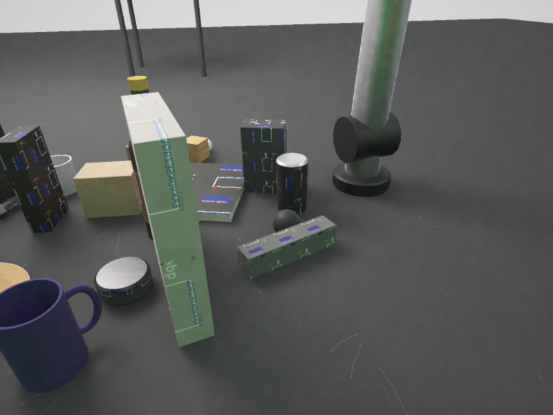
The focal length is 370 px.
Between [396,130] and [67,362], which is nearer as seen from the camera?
[67,362]

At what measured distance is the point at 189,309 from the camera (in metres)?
0.481

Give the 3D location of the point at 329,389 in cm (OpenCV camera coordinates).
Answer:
(6.5, 22.4, 45.1)

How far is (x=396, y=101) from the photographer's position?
1.568 meters

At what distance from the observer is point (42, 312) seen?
0.485 meters

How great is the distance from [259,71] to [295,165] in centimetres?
159.7

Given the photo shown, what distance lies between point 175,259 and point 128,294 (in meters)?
0.184

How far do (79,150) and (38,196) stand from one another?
470mm

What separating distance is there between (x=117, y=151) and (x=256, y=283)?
0.738m

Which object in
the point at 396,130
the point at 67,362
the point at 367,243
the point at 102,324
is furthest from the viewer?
the point at 396,130

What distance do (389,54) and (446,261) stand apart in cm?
40.7

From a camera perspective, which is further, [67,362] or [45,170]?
[45,170]

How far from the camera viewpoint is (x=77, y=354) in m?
0.467

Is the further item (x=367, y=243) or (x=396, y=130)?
(x=396, y=130)

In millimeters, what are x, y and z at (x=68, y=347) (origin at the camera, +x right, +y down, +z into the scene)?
(-255, 171, 450)

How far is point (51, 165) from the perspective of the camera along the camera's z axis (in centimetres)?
76.6

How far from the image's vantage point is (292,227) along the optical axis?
0.675 m

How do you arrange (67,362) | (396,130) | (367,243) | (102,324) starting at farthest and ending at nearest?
(396,130) > (367,243) > (102,324) > (67,362)

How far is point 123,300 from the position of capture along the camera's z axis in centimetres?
56.6

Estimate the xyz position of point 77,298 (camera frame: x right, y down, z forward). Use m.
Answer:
(-0.319, 0.146, 0.589)

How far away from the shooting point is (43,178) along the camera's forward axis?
0.735m

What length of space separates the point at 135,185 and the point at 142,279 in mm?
274

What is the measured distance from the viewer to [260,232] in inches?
29.26
